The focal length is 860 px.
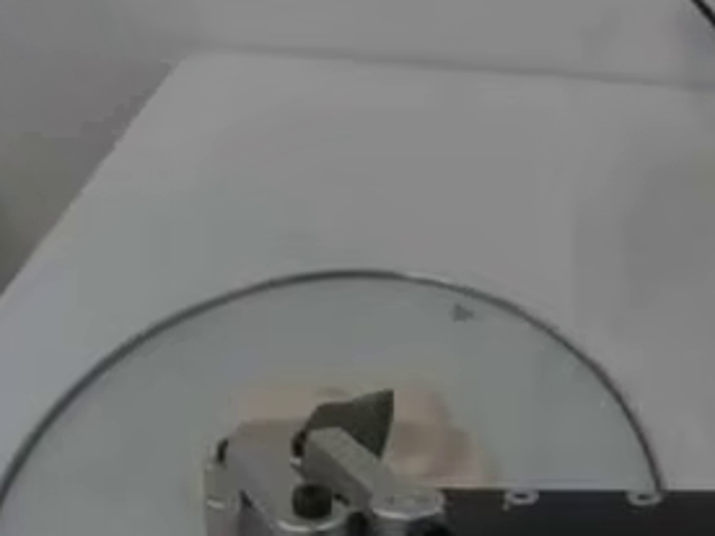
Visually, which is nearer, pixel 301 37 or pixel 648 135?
pixel 648 135

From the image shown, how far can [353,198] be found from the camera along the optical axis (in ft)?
1.812

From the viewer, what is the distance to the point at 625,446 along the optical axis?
394mm

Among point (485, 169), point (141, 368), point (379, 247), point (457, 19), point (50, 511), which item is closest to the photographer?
point (50, 511)

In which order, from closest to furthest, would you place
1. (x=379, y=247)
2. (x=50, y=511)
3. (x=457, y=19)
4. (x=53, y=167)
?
1. (x=50, y=511)
2. (x=379, y=247)
3. (x=457, y=19)
4. (x=53, y=167)

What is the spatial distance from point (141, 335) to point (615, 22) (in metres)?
0.407

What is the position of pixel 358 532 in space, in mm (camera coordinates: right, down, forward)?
(1, 47, 159)

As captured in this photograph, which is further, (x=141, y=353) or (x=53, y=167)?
(x=53, y=167)

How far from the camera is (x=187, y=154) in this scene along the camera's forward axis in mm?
596

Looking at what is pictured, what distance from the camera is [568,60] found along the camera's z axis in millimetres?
650

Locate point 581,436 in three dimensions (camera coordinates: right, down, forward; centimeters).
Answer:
(10.7, 8.0, 40.0)

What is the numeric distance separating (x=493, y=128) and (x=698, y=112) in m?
0.163

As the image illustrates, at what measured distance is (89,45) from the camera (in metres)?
0.716

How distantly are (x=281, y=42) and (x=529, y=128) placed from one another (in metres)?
0.214

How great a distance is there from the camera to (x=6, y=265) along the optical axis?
885 millimetres

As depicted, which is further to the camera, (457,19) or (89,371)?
(457,19)

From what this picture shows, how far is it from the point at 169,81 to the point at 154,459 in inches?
13.75

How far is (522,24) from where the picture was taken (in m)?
0.638

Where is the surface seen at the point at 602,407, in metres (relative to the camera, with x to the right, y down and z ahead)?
(0.121, 0.069, 0.411)

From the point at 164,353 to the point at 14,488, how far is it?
0.287 ft

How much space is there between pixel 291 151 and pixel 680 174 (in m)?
0.268

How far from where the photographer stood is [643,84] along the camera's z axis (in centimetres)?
64.9

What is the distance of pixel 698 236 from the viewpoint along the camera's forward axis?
1.677 ft
